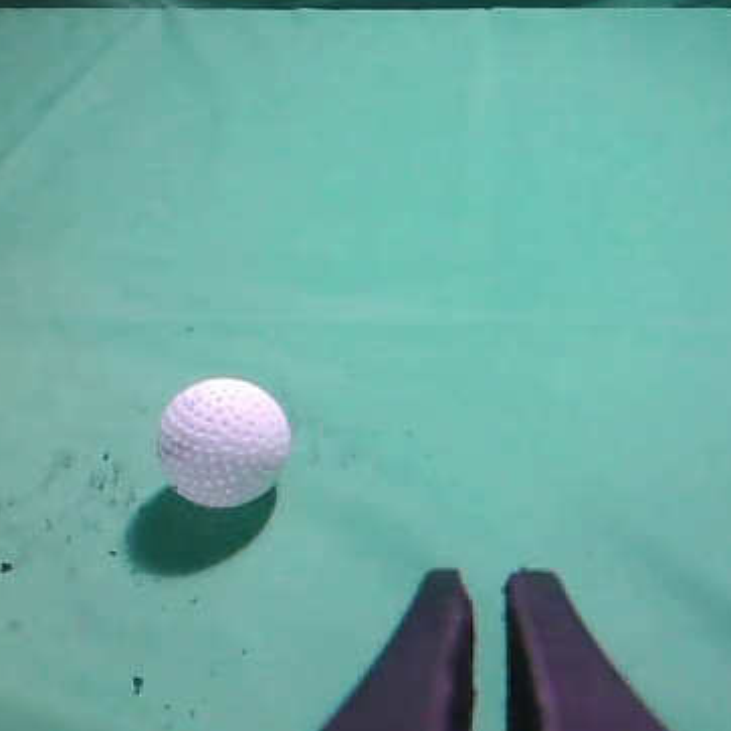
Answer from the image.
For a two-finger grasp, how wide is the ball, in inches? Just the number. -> 1.6
